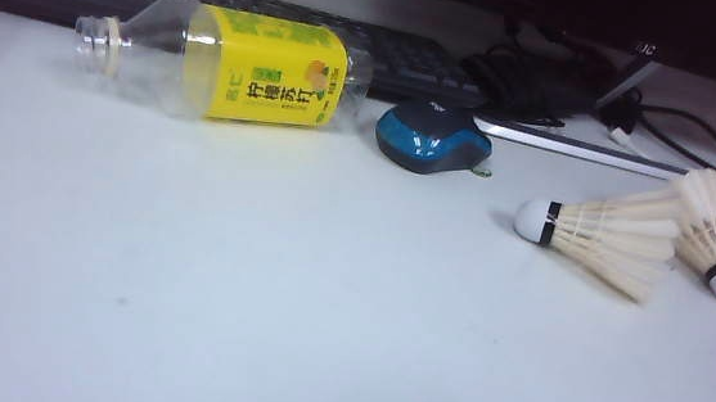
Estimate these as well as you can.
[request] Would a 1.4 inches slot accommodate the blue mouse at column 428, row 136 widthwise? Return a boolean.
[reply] False
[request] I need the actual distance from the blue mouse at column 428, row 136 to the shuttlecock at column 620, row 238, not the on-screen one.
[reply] Roughly 5.1 inches.
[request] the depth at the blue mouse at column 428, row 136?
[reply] Roughly 14.9 inches.
